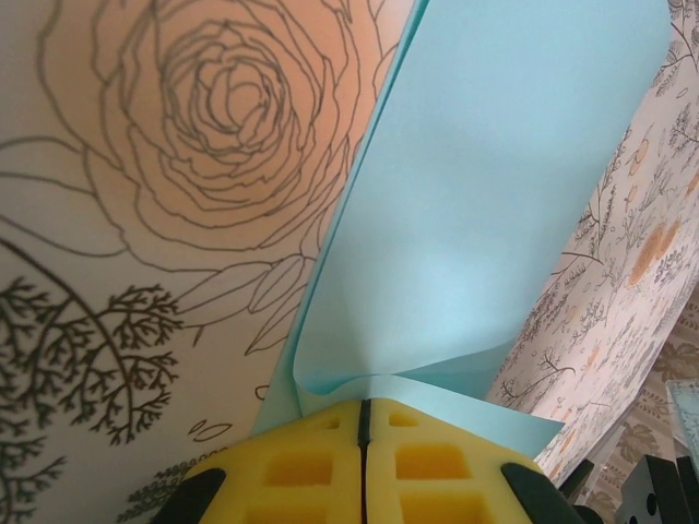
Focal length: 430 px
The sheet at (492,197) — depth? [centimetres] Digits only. 9.7
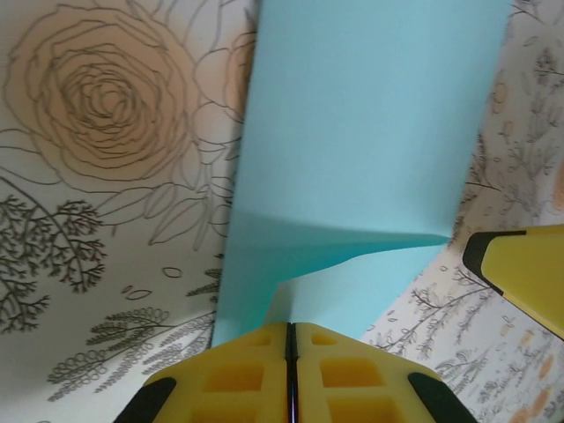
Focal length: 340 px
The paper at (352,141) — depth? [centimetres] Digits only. 11.6
